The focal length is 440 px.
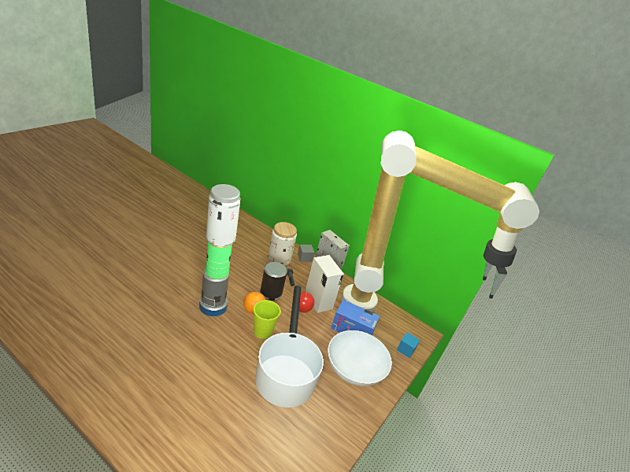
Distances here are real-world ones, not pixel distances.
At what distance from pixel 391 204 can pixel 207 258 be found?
1.768ft

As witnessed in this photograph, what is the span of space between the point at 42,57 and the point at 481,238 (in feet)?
6.546

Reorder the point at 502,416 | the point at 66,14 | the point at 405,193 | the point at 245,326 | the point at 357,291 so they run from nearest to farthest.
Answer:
the point at 245,326, the point at 357,291, the point at 405,193, the point at 66,14, the point at 502,416

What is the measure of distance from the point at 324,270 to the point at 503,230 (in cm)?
53.1

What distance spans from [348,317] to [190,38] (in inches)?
63.42

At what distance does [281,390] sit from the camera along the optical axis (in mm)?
1081

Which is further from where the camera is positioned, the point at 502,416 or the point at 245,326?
the point at 502,416

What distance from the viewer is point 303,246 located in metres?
1.620

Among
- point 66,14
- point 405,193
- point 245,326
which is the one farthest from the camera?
point 66,14

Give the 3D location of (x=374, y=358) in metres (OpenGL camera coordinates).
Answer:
(0.175, -0.361, -1.289)

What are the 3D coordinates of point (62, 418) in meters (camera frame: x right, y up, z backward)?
(-0.989, -0.714, -1.711)

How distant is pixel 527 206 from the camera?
116.2cm

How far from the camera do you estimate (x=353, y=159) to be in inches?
72.07

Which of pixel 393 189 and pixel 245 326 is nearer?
pixel 393 189

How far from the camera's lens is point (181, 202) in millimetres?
1775

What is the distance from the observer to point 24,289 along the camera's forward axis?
1.258m

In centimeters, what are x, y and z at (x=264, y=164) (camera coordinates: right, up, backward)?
(-24.9, 35.4, -214.5)

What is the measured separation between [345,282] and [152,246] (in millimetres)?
690

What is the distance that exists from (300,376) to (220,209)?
19.93 inches

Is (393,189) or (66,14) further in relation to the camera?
(66,14)

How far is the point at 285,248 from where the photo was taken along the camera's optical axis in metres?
1.525

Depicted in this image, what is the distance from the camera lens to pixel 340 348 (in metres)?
1.292

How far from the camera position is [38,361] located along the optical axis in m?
1.088
